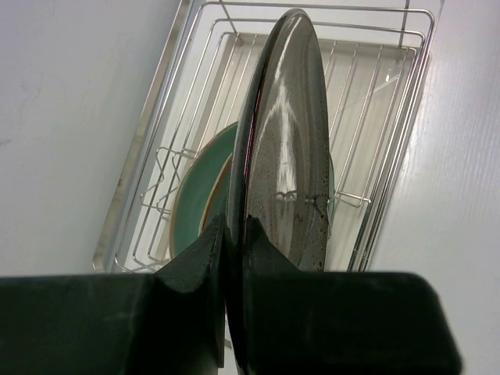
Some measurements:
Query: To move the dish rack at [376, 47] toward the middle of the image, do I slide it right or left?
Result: Left.
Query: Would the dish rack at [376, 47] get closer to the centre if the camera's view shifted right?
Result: Yes.
